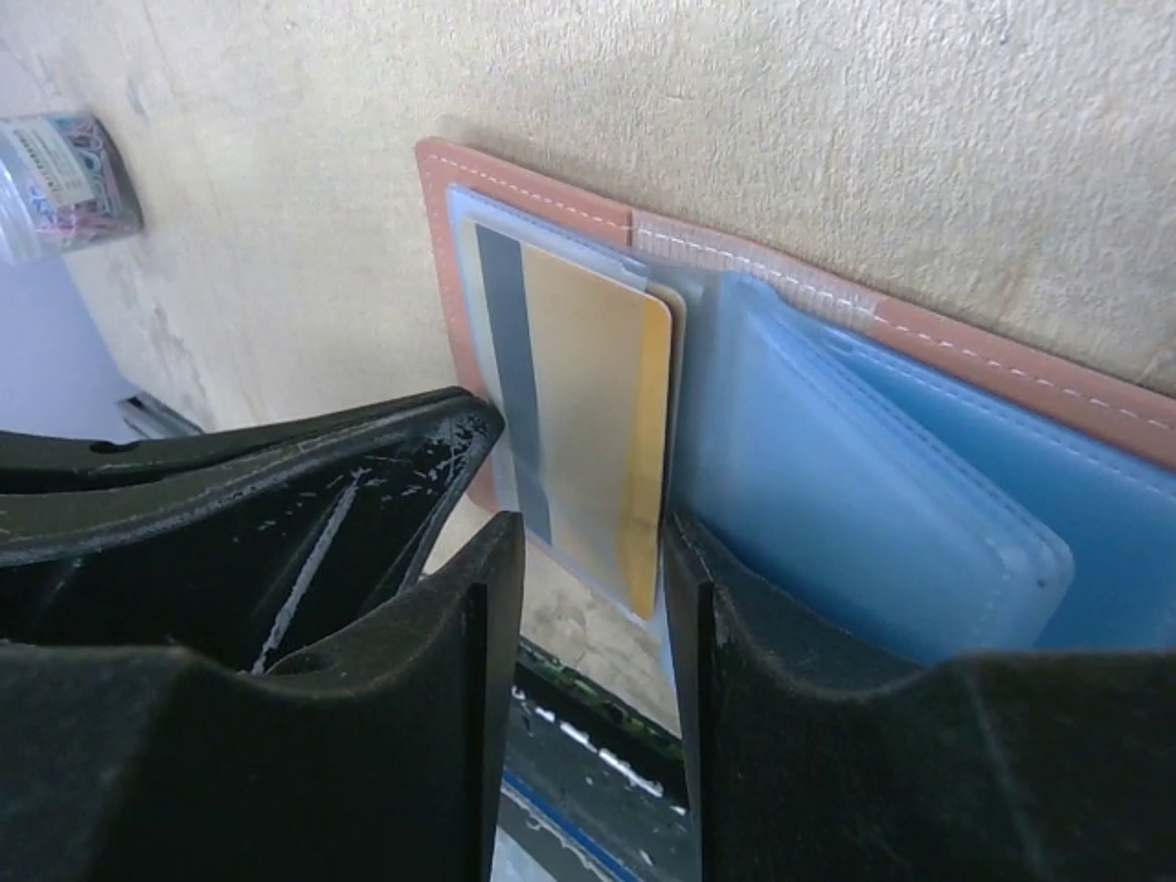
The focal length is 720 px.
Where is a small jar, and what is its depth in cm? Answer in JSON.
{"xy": [67, 193], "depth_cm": 31.3}
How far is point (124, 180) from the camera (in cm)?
32.9
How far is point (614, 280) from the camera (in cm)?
12.6
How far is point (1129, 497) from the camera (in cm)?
8.5
